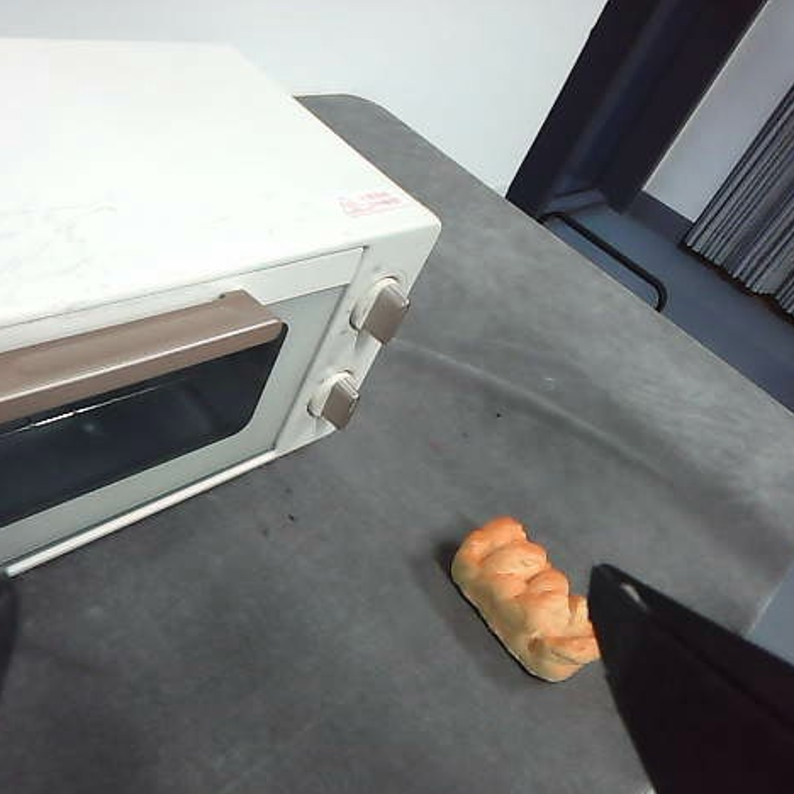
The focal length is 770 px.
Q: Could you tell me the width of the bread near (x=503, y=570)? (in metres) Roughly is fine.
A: 0.06
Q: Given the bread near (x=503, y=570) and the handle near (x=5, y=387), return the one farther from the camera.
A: bread
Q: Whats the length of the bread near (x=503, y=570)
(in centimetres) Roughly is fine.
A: 10
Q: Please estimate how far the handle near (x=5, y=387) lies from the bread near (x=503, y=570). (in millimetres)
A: 341
